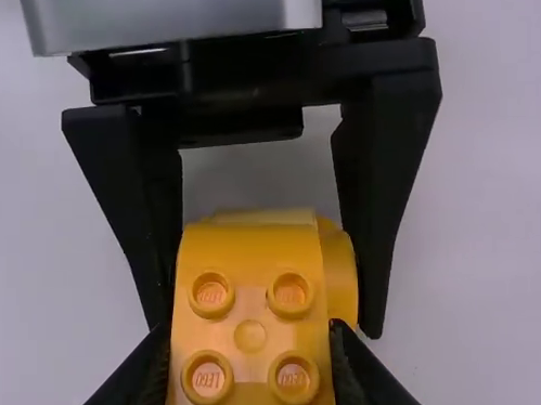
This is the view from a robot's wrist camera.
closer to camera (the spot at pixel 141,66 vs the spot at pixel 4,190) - The spot at pixel 141,66
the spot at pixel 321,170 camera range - 7.6 in
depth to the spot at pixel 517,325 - 6.2 in
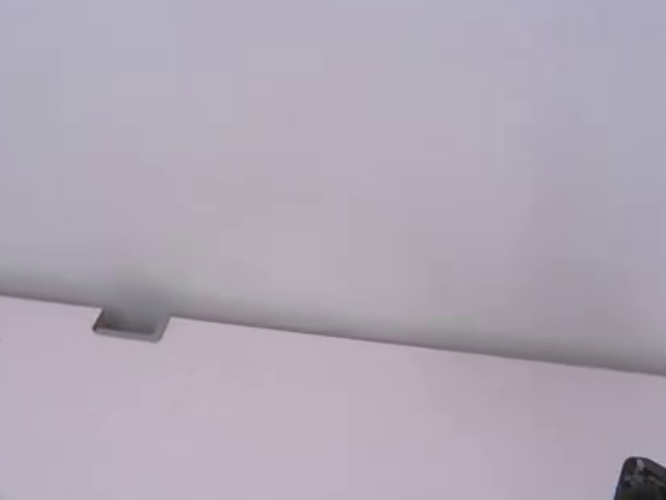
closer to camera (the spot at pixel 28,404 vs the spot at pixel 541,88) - The spot at pixel 541,88
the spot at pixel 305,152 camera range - 18.4 in
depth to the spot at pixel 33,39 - 17.3 in
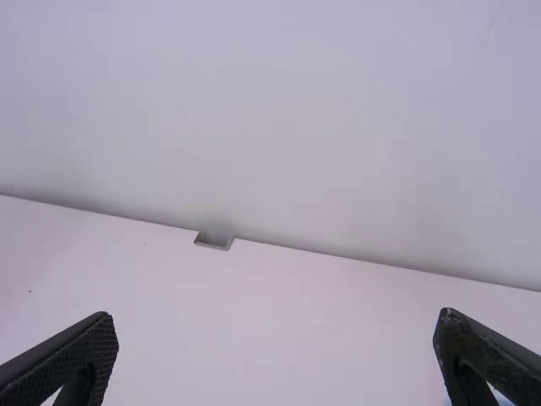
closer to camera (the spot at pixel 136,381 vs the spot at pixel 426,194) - The spot at pixel 136,381
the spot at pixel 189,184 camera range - 21.9 in
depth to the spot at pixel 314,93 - 16.0 in
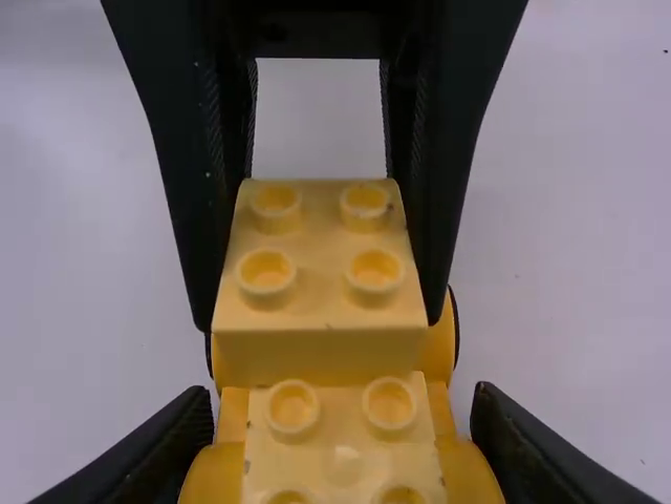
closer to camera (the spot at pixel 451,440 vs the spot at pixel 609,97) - The spot at pixel 451,440
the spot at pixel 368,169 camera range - 7.0 in
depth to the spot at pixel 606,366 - 4.7 in
